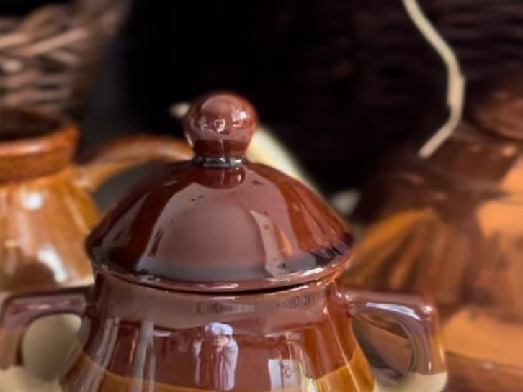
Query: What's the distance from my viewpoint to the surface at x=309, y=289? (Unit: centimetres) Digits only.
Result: 50.2
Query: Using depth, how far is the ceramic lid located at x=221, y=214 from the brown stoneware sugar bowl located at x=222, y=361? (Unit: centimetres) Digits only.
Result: 3.9
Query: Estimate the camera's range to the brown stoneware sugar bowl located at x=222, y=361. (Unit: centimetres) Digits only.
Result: 49.3
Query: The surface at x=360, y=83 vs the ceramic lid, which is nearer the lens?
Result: ceramic lid
